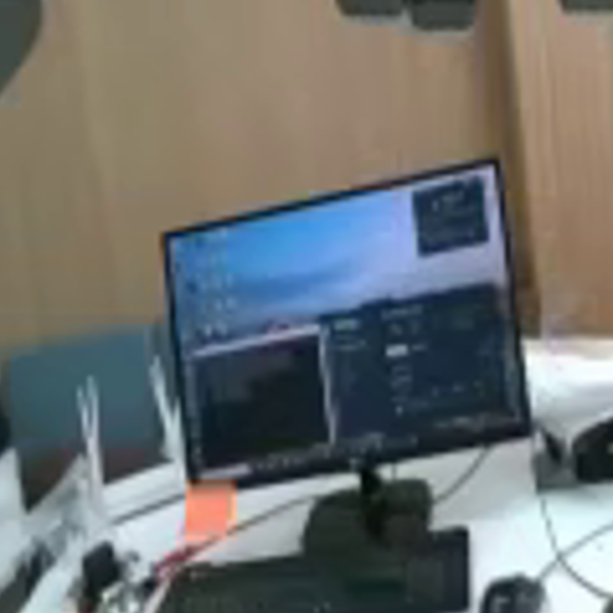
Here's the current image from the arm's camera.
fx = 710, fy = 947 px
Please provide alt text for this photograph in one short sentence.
A tilted view of a computer workstation against a wood-toned background.

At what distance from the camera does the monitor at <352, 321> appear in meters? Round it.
1.1

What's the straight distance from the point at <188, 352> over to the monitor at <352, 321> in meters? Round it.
0.3

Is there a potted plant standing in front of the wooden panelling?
No, there is not.

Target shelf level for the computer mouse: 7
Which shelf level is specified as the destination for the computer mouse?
Shelf level 7

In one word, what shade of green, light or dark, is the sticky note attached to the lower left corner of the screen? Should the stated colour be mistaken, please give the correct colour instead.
Orange

